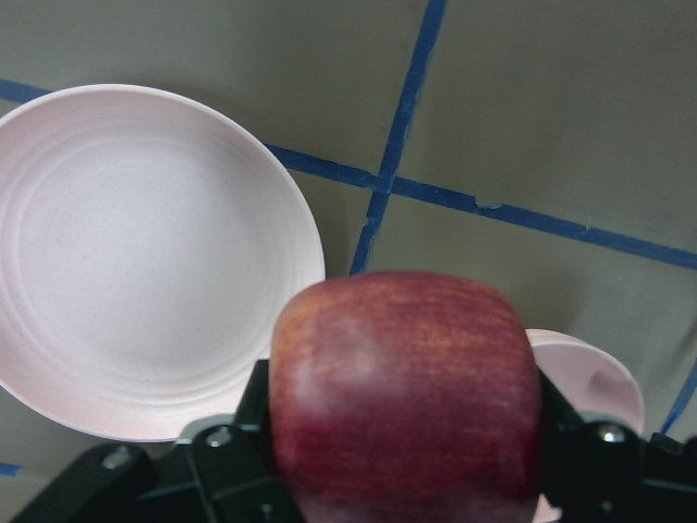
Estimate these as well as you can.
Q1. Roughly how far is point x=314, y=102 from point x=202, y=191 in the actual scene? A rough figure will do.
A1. Roughly 8 centimeters.

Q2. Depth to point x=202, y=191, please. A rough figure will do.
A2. Roughly 27 centimeters.

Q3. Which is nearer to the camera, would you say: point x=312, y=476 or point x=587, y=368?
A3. Point x=312, y=476.

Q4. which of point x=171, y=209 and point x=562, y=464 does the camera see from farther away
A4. Point x=171, y=209.

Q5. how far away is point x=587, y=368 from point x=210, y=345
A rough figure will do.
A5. Roughly 22 centimeters.

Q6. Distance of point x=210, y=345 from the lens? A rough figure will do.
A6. Roughly 30 centimeters.

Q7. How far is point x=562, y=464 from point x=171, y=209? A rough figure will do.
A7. Roughly 23 centimeters.

